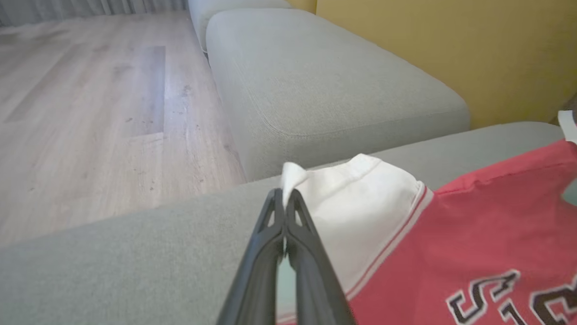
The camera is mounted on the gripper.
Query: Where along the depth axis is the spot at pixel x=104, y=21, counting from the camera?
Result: 93 in
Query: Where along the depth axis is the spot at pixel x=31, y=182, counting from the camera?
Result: 29 in
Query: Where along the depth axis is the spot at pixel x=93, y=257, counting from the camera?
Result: 9 in
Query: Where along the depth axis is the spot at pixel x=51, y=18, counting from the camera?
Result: 95 in
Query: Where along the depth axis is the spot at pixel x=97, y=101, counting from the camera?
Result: 46 in
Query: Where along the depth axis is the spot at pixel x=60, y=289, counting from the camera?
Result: 8 in
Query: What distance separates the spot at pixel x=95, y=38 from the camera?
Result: 76 in
